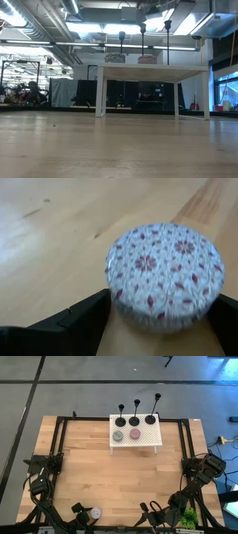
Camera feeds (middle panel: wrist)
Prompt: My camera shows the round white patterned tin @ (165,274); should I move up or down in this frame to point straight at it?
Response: up

